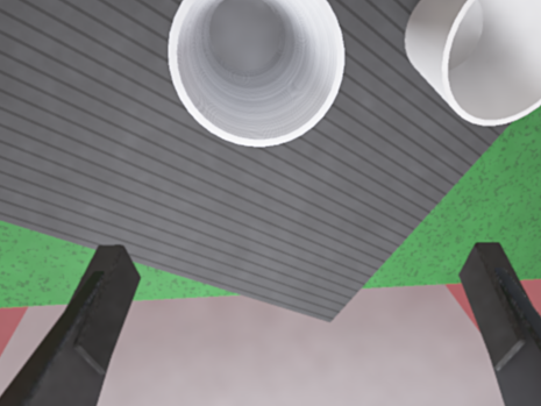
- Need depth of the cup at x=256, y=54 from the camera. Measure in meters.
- About 0.244 meters.
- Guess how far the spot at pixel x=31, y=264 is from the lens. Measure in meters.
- About 0.319 meters.
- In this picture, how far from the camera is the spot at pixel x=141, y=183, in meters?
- About 0.290 meters.
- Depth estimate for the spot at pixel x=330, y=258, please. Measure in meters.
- About 0.360 meters.
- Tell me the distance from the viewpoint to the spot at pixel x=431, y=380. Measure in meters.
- About 0.589 meters.
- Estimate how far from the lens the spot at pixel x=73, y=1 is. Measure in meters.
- About 0.222 meters.
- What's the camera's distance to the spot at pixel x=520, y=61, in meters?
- About 0.224 meters.
